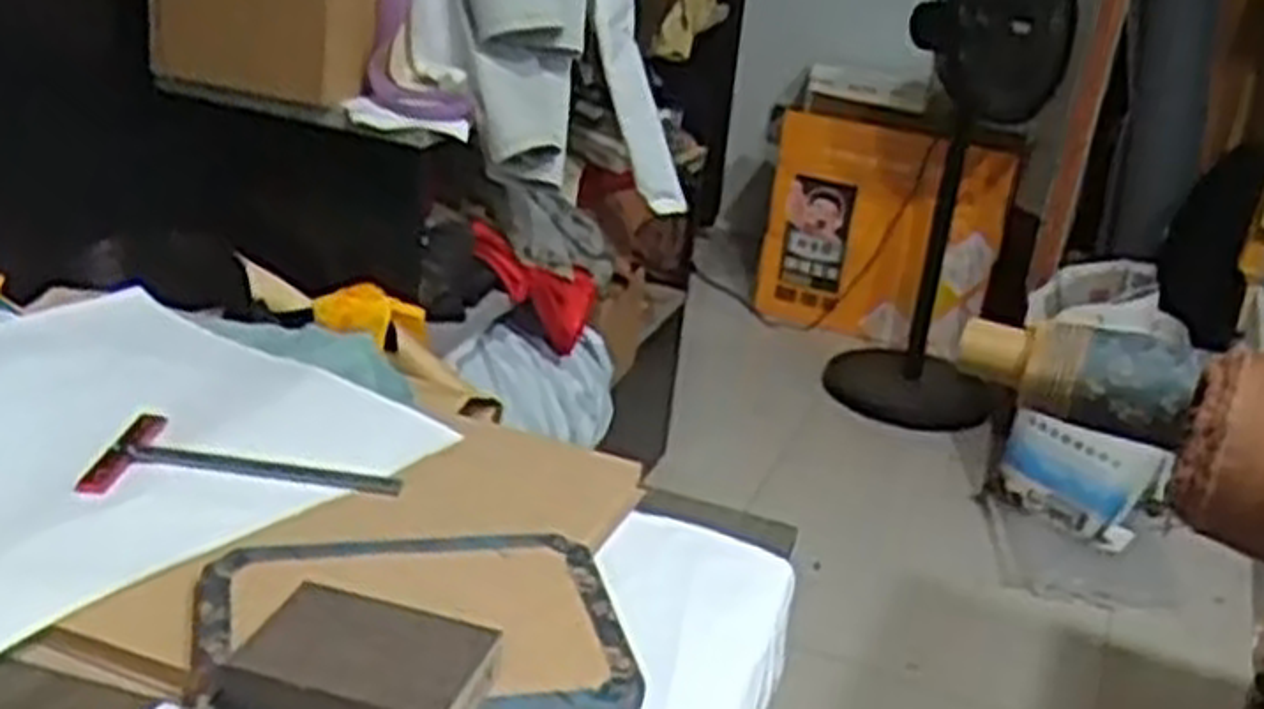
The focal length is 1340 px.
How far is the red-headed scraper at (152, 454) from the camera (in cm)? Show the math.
Edge pixels: (75, 482), (402, 485)
Real span ≈ 19.1 cm
Span in the image = √((402 − 75)² + (485 − 482)²) = 327 px
Depth = focal length × real span / span in the image = 1340 × 19.1 / 327 = 78.3 cm
